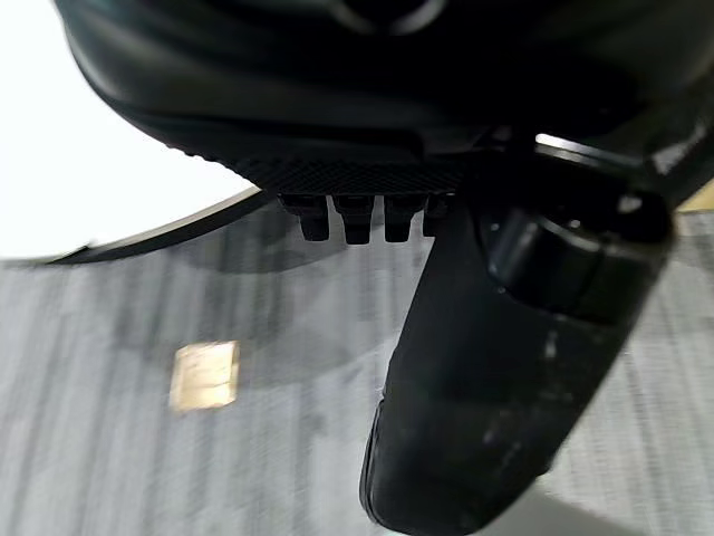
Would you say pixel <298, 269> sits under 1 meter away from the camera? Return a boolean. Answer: true
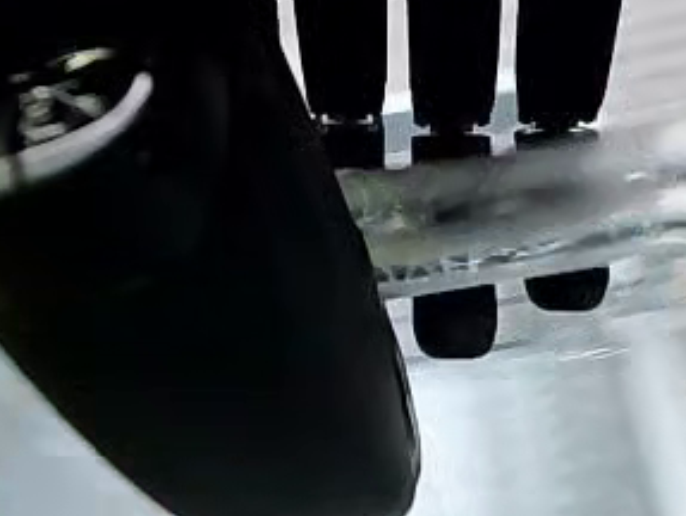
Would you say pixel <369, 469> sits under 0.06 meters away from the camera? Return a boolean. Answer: false
